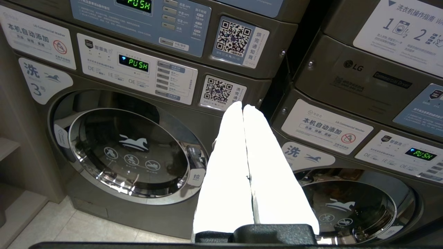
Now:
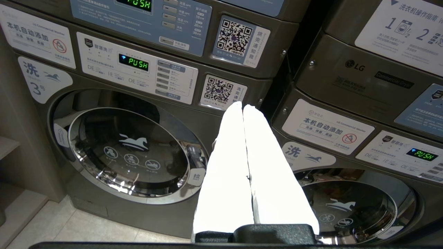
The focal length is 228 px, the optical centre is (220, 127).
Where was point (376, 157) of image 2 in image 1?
[375, 157]
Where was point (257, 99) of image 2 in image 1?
[256, 99]
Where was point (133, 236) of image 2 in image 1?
[133, 237]
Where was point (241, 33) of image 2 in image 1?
[240, 34]
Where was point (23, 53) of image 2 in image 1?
[24, 54]
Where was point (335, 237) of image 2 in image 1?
[334, 237]
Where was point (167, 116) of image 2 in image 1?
[167, 116]
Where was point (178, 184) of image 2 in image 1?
[178, 185]
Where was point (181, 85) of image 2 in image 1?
[180, 86]
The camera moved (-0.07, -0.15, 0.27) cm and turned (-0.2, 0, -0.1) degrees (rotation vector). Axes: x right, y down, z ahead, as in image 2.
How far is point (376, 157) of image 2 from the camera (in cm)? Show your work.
Match in image 1: (375, 157)
Lens distortion: small
Corrected for the turn = (375, 157) rotated by (0.2, 0, 0.1) degrees = (375, 156)
Disparity in x = 375 - 376 = -1 px, too small to triangulate
Estimated depth ≈ 59.2 cm
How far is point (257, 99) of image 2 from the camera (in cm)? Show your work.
Match in image 1: (256, 99)
Lens distortion: small
Corrected for the turn = (256, 99) rotated by (0.2, 0, 0.1) degrees = (256, 98)
Disparity in x = 256 - 257 = -1 px, too small to triangulate
Estimated depth ≈ 57.0 cm
